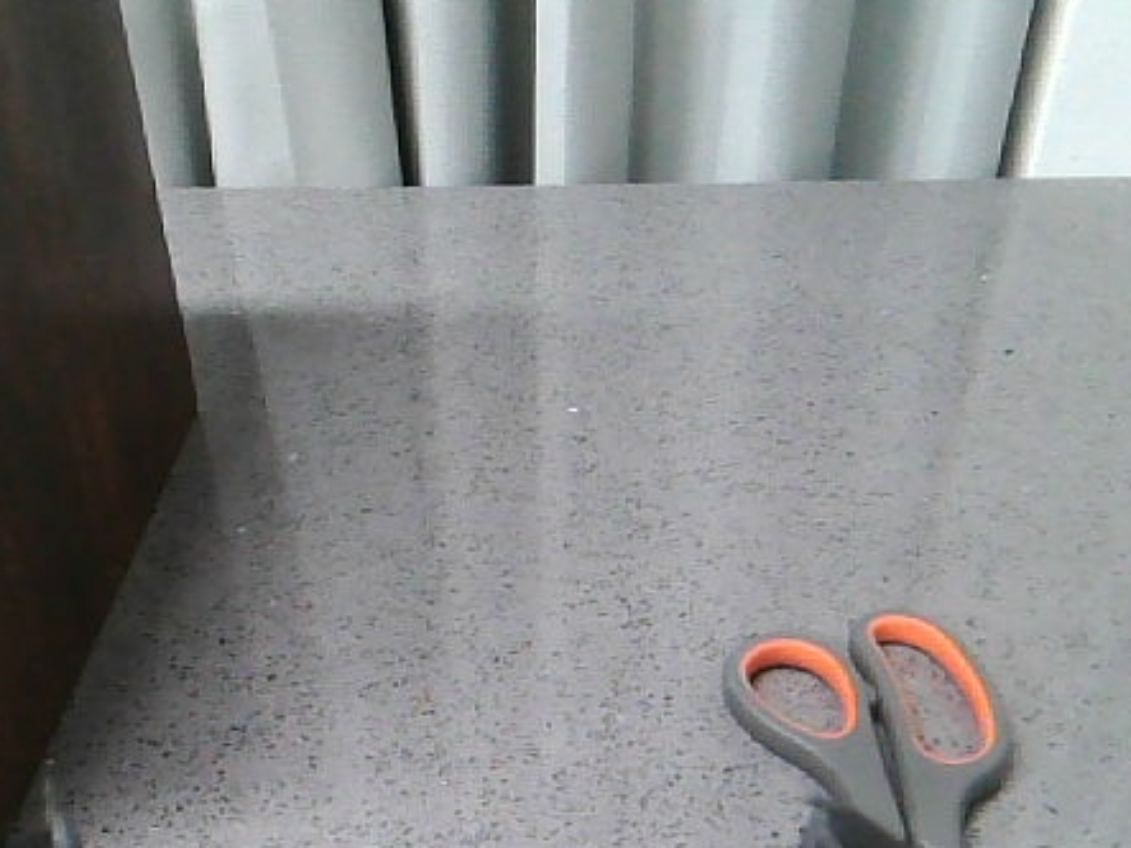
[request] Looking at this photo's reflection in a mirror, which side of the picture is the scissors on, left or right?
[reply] left
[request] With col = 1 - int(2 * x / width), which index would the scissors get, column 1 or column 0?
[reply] column 0
